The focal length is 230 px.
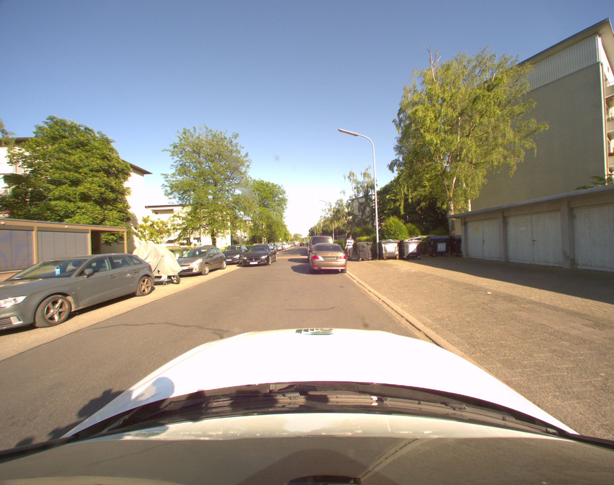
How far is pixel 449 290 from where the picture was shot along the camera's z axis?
630 centimetres

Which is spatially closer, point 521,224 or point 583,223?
point 583,223

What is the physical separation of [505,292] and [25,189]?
3067cm

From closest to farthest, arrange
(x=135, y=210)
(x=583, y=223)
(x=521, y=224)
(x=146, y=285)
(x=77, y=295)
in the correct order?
(x=77, y=295) < (x=146, y=285) < (x=583, y=223) < (x=521, y=224) < (x=135, y=210)

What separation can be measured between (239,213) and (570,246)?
119 ft

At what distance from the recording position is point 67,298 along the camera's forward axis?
5.04 meters

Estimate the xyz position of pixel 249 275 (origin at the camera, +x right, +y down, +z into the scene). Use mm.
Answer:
(-2966, 1609, 10947)

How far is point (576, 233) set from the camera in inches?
337

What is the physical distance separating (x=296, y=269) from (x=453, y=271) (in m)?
7.48

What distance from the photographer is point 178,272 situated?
31.1 ft

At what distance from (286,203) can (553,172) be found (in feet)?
204

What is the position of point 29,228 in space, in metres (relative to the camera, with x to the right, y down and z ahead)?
(-15.34, -0.69, 12.53)

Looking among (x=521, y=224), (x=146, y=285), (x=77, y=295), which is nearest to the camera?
(x=77, y=295)

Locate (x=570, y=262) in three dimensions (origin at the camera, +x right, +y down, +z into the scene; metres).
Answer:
(9.78, 0.80, 8.66)

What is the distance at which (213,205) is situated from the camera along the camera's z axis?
29.1 meters

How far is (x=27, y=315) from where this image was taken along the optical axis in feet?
14.3

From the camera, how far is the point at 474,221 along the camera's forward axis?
13.8m

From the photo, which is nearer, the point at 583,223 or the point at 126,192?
the point at 583,223

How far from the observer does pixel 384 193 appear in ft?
198

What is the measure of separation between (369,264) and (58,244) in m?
18.9

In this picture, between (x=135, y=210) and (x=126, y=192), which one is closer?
(x=126, y=192)

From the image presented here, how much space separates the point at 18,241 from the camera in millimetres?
12134

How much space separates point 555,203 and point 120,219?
32744 millimetres
